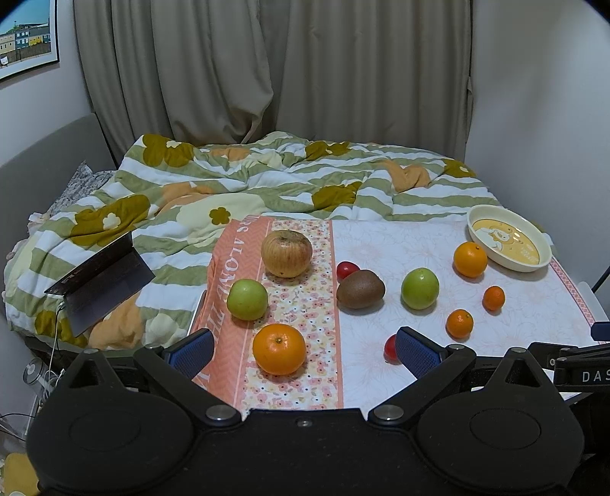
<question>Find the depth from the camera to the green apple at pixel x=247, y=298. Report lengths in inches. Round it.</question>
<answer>About 13 inches from the camera.</answer>
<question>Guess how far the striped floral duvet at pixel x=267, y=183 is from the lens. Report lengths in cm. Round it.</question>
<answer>That's 102 centimetres.</answer>
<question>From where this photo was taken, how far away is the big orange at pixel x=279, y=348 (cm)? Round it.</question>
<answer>That's 28 centimetres.</answer>
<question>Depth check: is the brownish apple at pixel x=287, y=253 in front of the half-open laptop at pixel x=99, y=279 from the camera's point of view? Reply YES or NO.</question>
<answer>YES</answer>
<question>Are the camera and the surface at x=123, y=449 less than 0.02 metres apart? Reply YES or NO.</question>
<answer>NO</answer>
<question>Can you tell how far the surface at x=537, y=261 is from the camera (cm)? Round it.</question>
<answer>Approximately 42 centimetres.</answer>
